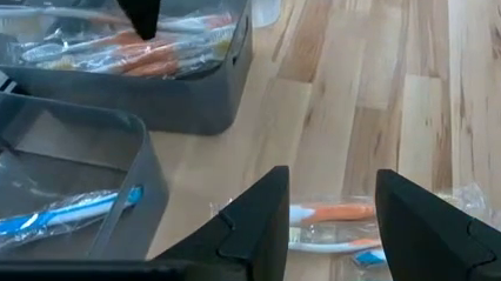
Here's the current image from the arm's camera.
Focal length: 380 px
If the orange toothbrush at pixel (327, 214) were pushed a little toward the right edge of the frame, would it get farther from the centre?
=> yes
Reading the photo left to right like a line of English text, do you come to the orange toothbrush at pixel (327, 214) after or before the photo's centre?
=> after
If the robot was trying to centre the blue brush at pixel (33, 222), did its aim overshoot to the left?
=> no
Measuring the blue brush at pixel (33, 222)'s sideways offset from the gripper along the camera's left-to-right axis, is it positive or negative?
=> negative
